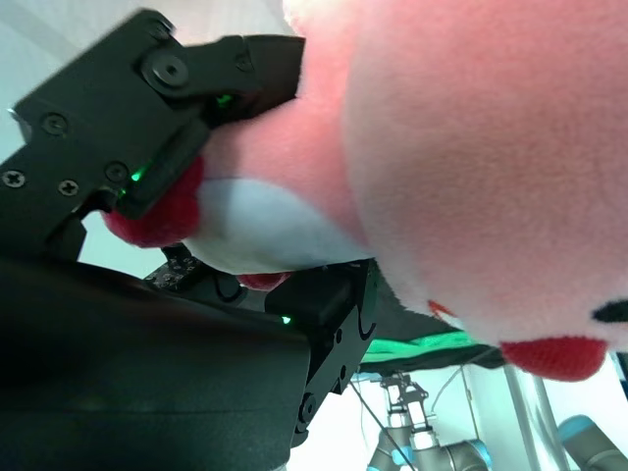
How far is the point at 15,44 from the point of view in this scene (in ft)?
0.505

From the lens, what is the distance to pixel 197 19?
156 millimetres

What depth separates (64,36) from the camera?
154 mm

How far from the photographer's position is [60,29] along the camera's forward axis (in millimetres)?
151

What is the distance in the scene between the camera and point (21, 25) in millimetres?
147

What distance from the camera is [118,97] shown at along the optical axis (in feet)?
0.211

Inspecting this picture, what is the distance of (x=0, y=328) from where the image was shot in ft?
0.160

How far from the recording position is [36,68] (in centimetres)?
16.5

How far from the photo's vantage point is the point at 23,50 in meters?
0.157
